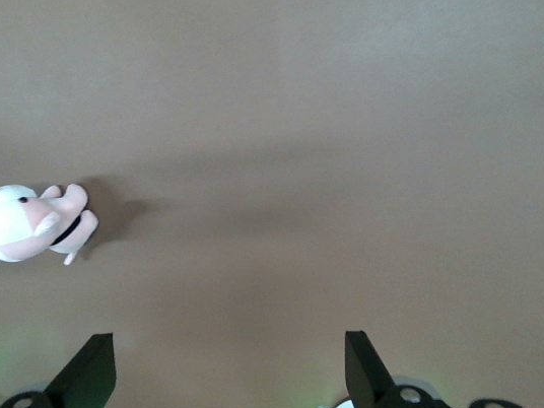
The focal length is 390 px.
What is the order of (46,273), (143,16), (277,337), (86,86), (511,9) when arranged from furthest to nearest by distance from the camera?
(46,273) > (277,337) > (86,86) > (143,16) > (511,9)

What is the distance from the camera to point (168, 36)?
1.916 ft

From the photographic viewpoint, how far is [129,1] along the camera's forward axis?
22.77 inches

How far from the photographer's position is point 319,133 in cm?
58.9

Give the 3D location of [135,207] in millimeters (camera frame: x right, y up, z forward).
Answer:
(-240, -6, 681)

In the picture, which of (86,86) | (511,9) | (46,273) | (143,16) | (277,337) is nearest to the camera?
(511,9)

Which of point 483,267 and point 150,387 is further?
point 150,387

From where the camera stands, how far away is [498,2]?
0.50 m

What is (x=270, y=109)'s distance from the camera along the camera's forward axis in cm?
59.1

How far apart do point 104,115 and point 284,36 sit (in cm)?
32.3

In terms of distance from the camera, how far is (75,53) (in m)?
0.62

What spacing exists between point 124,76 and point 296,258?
1.334ft

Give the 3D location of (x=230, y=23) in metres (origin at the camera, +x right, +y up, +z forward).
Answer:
(-0.060, 0.263, 0.564)

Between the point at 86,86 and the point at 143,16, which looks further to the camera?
the point at 86,86

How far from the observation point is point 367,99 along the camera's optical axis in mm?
564

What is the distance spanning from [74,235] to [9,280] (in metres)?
0.25

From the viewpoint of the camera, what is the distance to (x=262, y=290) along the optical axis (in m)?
0.69

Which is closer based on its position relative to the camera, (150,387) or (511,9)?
(511,9)

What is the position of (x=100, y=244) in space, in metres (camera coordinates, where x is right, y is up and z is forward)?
(-0.317, -0.074, 0.716)

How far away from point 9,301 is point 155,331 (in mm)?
332

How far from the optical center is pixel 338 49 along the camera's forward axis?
55.0 cm

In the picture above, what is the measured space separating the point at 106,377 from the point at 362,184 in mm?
509

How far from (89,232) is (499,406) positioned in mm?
701
